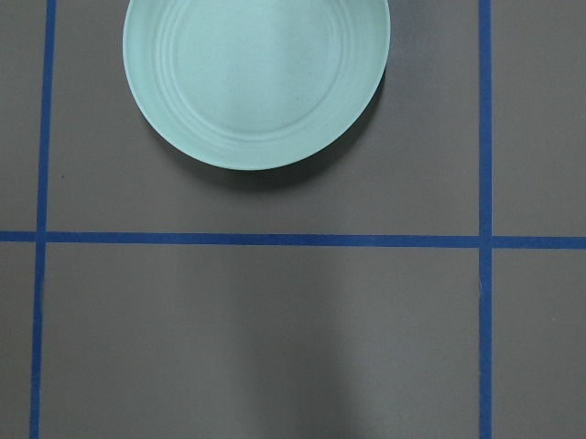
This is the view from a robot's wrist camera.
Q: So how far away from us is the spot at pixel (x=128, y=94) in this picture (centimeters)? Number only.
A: 39.9
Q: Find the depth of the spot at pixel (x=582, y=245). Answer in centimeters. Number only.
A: 35.1
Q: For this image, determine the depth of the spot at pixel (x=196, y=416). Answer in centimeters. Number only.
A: 38.4
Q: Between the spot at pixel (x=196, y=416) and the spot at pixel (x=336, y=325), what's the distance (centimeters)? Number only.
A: 15.3
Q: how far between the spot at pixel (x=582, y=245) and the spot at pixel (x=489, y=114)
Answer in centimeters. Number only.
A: 13.4
